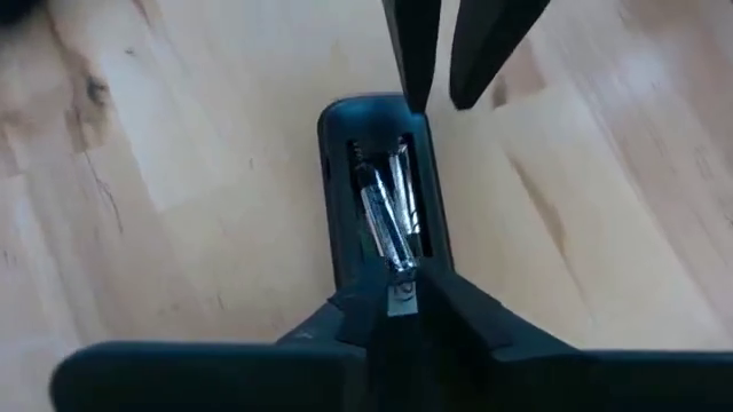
straight-line distance the black remote at (341, 218) to the point at (490, 49) = 0.065 metres
camera depth of the point at (397, 142) = 0.127 metres
the black remote at (341, 218) z distance from camera = 0.120 metres
nearer the camera, the point at (682, 66) or the point at (415, 283) = the point at (415, 283)
range to the point at (223, 41) = 0.150 metres
the point at (490, 49) distance from lens = 0.095 metres
the point at (637, 167) distance from viewpoint = 0.150 metres
sensor-to-point at (376, 342) distance = 0.068 metres
